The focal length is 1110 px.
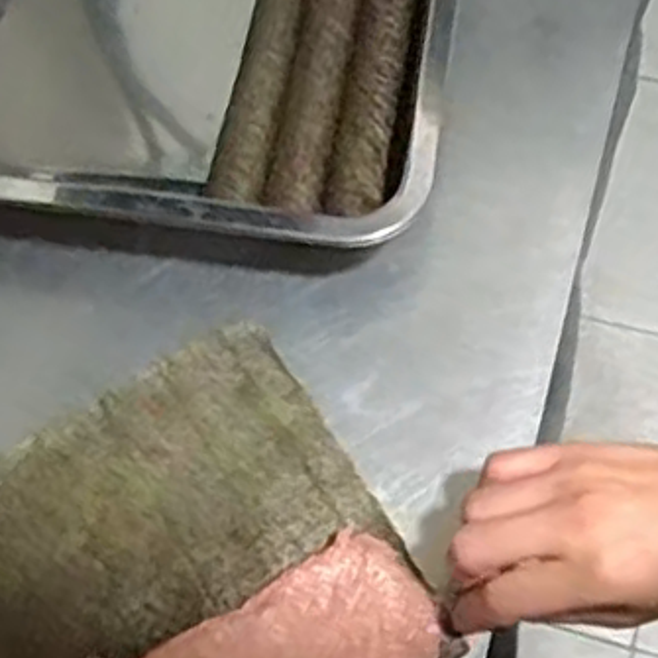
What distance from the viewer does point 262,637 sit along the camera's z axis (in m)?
0.461

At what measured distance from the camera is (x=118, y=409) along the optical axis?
0.522 metres

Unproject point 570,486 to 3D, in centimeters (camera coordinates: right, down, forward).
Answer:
(9.3, 6.0, 43.1)

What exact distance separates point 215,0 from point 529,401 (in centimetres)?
41.4

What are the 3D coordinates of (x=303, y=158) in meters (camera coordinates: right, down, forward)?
(-0.013, -0.084, 0.549)

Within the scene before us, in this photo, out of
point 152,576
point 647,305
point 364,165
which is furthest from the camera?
point 647,305

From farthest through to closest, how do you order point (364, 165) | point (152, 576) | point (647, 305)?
point (647, 305)
point (364, 165)
point (152, 576)

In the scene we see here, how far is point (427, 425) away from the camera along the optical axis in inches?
20.25

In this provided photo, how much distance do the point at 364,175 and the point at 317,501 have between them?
16.2 centimetres

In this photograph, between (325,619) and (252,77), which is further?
(252,77)

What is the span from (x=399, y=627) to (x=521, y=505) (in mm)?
78

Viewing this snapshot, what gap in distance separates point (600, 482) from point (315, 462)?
13.2 centimetres

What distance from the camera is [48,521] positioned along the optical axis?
494mm

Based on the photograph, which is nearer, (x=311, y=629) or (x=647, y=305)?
(x=311, y=629)

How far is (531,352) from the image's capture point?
20.68 inches

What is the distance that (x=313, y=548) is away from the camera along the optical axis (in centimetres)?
48.7

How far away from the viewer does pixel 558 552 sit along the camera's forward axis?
0.421 metres

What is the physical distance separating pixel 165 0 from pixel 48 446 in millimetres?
412

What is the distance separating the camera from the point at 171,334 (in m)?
0.539

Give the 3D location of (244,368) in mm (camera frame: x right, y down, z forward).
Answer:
(-40, 19, 528)

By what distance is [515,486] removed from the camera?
0.440 meters

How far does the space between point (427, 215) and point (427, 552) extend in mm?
171

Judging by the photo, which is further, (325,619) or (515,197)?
(515,197)
